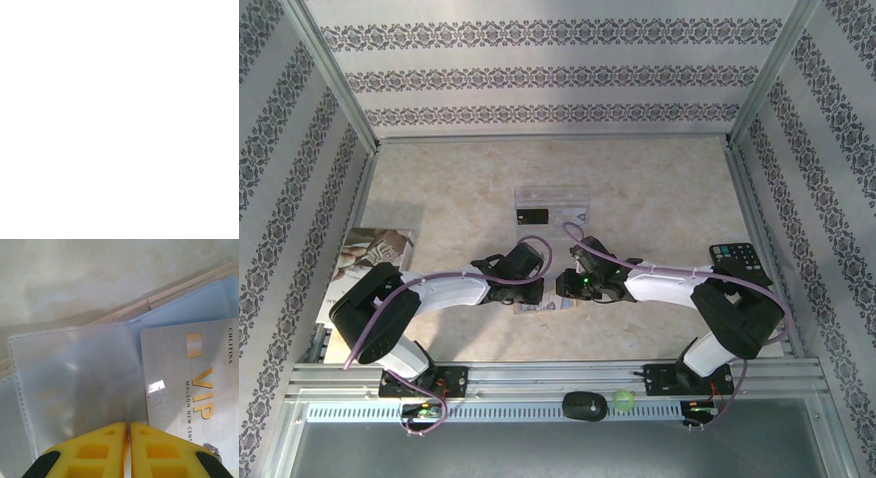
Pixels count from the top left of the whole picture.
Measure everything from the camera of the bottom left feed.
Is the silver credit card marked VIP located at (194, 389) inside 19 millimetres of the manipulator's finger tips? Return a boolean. False
